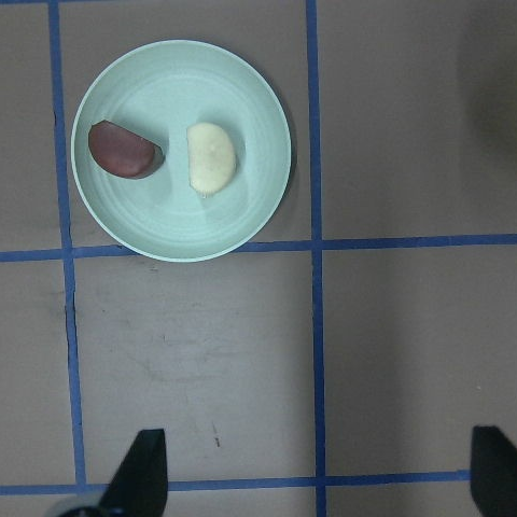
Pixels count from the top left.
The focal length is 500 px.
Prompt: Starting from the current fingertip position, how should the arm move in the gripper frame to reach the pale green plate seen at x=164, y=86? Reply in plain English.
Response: To get to the pale green plate seen at x=164, y=86: 12 cm left, 18 cm up and 33 cm forward.

